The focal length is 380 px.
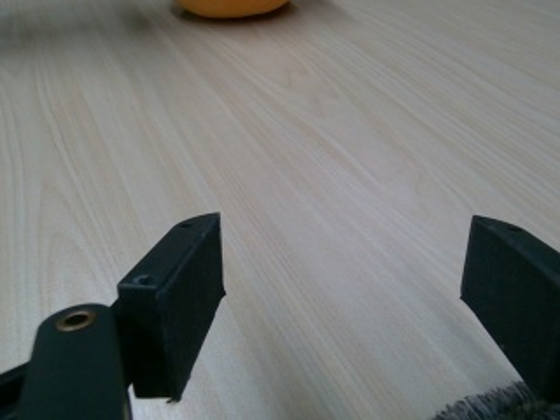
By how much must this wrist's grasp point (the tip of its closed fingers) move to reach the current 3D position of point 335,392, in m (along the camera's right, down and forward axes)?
(0.004, 0.061, 0.028)

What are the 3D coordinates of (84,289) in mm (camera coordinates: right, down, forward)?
(-86, 35, 175)

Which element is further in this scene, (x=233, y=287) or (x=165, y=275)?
(x=233, y=287)

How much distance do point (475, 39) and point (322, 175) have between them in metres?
0.220

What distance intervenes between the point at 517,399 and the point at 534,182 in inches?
5.08

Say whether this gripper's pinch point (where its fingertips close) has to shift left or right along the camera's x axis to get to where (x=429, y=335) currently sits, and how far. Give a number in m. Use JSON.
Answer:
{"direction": "right", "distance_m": 0.044}

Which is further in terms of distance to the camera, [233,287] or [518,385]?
[233,287]

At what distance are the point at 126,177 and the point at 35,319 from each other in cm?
8.7

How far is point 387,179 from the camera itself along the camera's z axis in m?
0.211

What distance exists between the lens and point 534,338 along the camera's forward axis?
0.233 ft

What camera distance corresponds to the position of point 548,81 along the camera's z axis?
0.889 ft

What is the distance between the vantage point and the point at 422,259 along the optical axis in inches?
6.88

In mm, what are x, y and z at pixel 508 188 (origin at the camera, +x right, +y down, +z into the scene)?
(127, -12, 202)

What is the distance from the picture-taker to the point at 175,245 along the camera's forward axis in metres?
0.082

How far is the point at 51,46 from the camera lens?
0.338 metres

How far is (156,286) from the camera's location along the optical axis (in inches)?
2.66

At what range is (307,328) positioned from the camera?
0.514 feet

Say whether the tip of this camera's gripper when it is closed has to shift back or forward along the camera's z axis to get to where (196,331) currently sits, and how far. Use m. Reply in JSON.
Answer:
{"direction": "back", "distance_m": 0.027}

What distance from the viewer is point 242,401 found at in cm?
14.0

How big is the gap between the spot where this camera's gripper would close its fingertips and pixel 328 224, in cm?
8.1

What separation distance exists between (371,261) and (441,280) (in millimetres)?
32

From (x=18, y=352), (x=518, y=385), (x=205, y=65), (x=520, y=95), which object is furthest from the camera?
(x=205, y=65)

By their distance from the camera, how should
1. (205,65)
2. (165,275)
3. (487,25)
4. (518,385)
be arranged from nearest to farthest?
(165,275) < (518,385) < (205,65) < (487,25)

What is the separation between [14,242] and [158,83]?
151 millimetres

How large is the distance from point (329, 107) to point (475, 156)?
0.099 m

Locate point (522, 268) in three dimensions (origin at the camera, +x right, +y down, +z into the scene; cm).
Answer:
(5.0, 1.2, 7.5)

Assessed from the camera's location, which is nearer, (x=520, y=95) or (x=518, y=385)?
(x=518, y=385)
